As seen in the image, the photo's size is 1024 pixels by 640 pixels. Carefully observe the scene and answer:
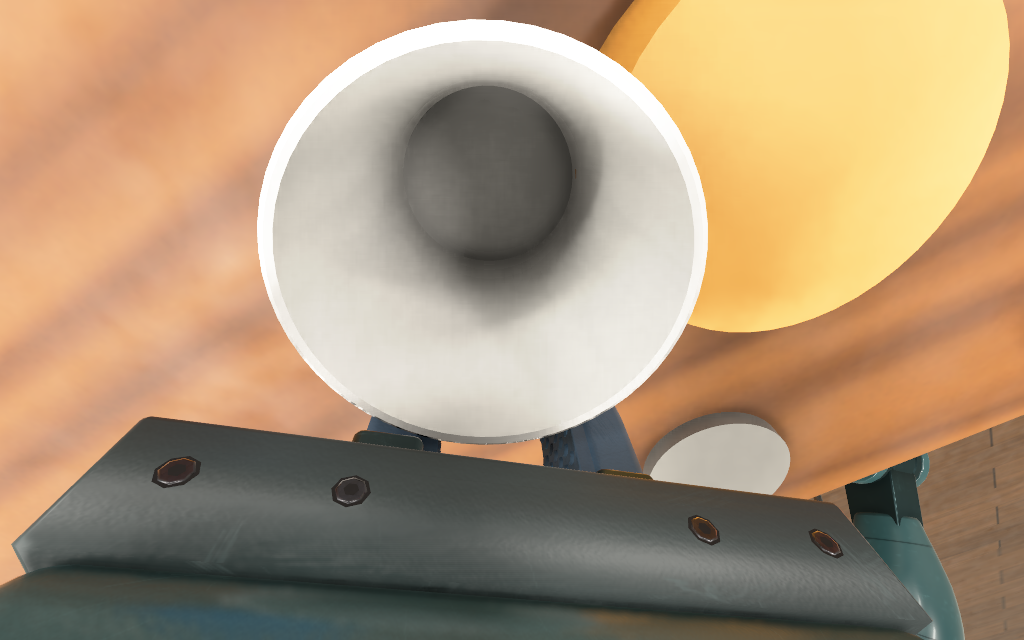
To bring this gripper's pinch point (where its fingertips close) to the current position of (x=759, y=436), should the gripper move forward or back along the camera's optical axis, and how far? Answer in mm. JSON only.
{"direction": "forward", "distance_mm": 47}

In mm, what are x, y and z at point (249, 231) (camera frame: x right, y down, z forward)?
(-92, -31, 151)

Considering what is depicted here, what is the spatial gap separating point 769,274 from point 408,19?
13.3 cm

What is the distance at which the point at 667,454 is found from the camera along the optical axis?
0.203 metres

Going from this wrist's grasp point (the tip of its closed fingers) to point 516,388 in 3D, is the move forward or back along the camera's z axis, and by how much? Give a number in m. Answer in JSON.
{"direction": "back", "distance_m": 0.059}

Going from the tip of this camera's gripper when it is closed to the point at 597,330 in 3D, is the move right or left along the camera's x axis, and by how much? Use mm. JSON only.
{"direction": "right", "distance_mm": 25}

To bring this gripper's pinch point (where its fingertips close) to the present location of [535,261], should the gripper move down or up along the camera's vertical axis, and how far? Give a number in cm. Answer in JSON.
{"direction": "up", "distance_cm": 2.0}

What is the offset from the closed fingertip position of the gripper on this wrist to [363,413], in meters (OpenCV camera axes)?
(-0.061, 0.041, 0.040)

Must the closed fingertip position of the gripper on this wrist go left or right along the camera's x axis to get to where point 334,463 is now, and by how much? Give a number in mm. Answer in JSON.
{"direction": "left", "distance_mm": 18}

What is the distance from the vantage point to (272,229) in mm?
61

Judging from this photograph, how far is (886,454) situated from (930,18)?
0.207m

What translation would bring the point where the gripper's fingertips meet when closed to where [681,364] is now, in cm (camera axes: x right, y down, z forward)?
(8.0, 1.9, 3.5)

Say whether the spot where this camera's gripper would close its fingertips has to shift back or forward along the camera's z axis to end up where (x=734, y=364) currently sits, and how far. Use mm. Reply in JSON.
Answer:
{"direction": "forward", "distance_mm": 36}

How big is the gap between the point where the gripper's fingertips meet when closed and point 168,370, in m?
0.139

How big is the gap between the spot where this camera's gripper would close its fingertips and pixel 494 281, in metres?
0.020

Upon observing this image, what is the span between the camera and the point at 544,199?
14.1cm

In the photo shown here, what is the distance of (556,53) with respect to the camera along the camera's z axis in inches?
2.07

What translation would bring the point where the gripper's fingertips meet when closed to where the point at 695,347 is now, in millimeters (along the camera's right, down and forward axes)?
(85, 11, 31)

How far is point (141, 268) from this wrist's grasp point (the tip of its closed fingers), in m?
0.130

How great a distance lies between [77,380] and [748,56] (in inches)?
10.41
